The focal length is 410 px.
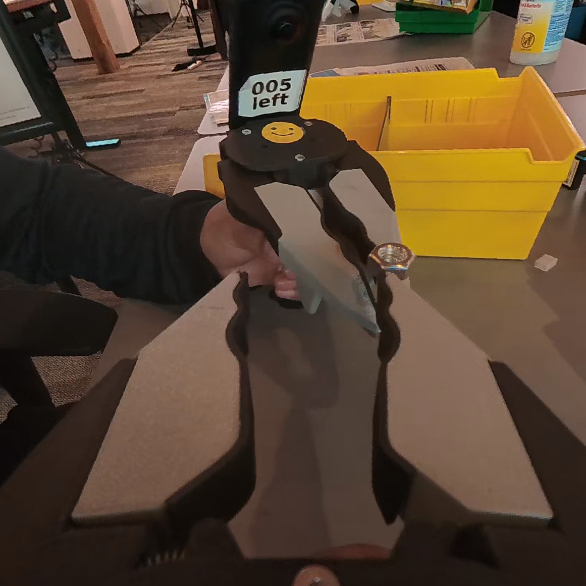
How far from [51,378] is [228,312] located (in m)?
1.488

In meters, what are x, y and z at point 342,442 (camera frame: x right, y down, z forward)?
(0.031, 0.092, 0.239)

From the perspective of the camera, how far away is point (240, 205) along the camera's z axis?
0.212 m

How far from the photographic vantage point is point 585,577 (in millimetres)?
51

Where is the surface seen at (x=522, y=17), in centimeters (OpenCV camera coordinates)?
(41.2, -48.6, 73.0)

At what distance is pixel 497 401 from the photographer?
0.080 meters

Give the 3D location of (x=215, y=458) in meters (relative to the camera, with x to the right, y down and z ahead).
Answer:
(-0.013, 0.029, 0.070)

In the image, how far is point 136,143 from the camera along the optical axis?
9.702 ft

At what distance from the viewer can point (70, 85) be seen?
4.430 meters

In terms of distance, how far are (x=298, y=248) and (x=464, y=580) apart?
157mm

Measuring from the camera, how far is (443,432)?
73 millimetres

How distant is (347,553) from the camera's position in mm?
193

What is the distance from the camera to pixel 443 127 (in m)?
0.469

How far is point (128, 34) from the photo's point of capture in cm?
509.3
